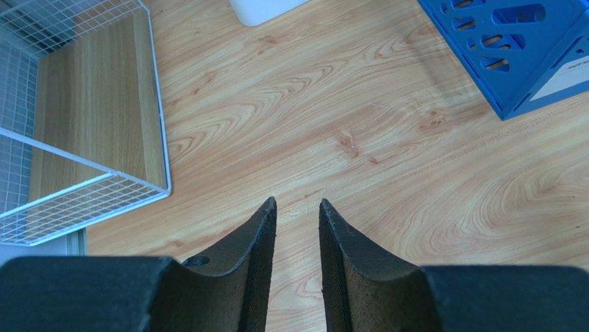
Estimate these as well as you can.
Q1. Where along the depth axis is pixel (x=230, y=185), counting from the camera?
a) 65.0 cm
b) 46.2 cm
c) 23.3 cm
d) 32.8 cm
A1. d

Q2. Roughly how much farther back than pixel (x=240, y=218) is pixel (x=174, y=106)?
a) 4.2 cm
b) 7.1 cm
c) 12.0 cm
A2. b

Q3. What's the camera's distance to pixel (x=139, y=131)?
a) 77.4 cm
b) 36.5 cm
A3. b

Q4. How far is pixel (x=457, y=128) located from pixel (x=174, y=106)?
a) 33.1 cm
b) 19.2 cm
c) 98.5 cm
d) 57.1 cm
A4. a

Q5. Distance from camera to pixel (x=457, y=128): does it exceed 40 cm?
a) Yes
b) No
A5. b

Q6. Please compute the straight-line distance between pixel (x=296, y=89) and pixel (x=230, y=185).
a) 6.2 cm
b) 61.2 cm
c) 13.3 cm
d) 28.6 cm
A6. c

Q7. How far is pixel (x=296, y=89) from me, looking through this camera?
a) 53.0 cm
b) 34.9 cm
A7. b

